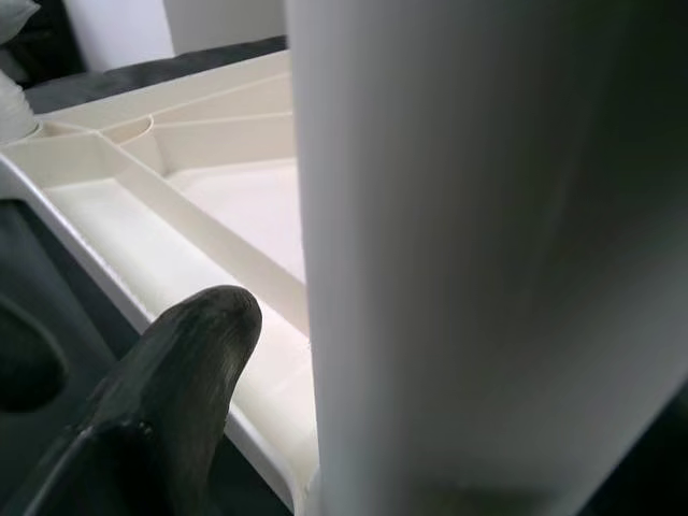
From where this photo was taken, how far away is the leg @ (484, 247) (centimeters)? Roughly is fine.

5

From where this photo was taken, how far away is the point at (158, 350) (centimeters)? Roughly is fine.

7

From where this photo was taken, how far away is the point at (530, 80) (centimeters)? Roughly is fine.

4

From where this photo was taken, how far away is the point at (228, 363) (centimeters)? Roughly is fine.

8

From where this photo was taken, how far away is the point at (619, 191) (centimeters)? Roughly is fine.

4

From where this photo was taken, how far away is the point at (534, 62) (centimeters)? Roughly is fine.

4

